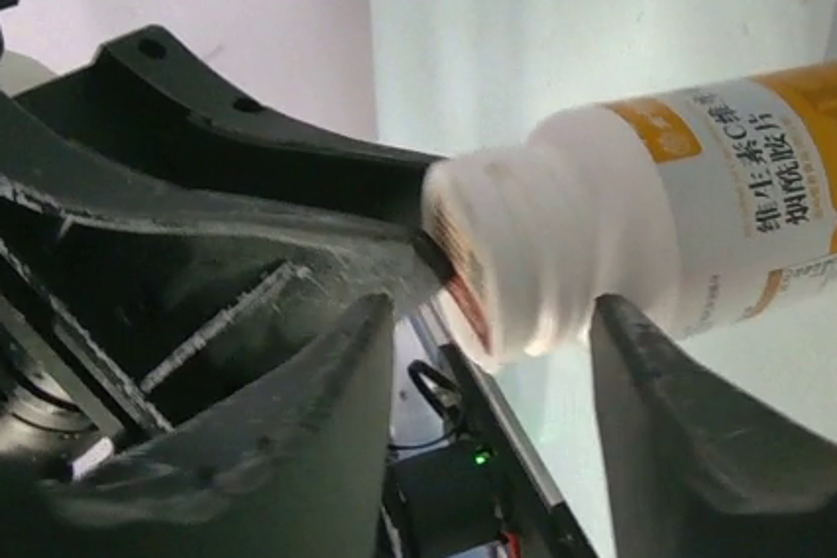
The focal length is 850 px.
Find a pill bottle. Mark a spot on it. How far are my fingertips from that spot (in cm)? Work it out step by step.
Where the fingertips would meet: at (493, 309), depth ≈ 14.9 cm
Pill bottle: at (712, 199), depth ≈ 15.1 cm
Forward = object depth - fingertip depth = 15.1 - 14.9 = 0.2 cm
Right of the fingertips ≈ 3.9 cm
Down from the fingertips ≈ -1.9 cm
Straight-line distance = √(forward² + right² + down²) = √(0.2² + 3.9² + (-1.9)²) = 4.3 cm
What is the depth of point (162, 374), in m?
0.189
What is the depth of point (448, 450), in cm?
51.7
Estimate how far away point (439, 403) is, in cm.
57.0
